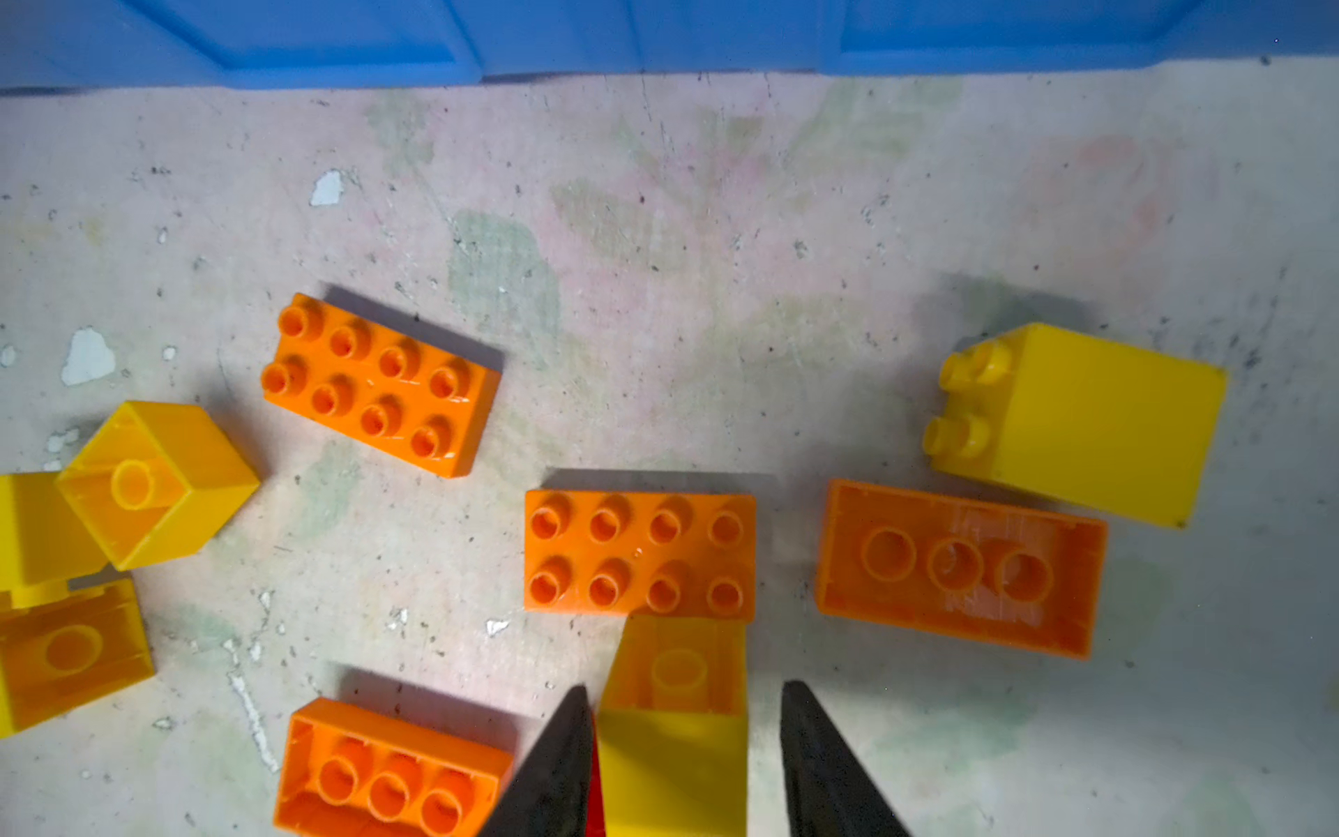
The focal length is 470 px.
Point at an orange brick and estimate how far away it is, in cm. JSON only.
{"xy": [941, 565], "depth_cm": 11.9}
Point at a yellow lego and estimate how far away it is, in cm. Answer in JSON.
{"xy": [1081, 420], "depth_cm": 9.8}
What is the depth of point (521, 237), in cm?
14.4
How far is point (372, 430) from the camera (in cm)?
13.6
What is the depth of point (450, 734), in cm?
14.6
